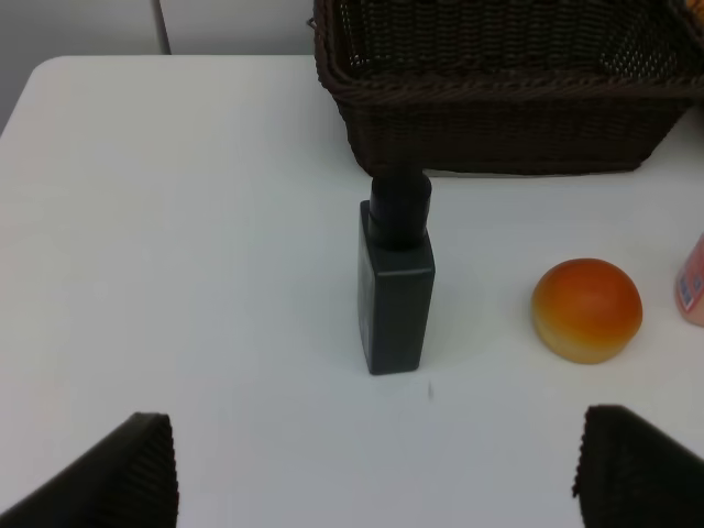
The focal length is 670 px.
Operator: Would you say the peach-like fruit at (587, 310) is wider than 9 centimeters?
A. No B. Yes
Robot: A
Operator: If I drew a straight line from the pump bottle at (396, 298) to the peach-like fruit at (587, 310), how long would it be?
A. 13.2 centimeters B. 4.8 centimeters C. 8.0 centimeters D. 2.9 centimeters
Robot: A
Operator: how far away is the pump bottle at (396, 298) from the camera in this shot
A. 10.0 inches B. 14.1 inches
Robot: B
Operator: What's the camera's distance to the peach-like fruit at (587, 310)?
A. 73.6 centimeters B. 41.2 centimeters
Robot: B
